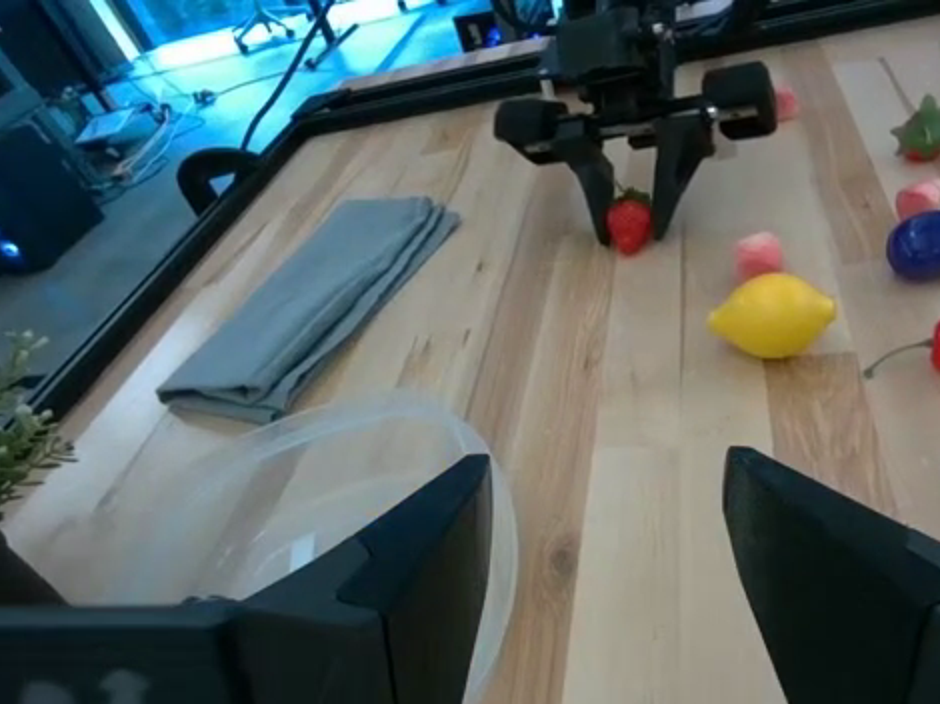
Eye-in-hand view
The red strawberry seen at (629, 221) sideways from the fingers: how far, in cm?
right 4.6
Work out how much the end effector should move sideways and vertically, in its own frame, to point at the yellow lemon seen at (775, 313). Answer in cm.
right 10.5, down 3.1
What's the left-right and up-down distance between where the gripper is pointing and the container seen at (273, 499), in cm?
left 16.4, down 13.9
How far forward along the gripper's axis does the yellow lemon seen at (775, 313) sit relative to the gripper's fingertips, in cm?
21.9
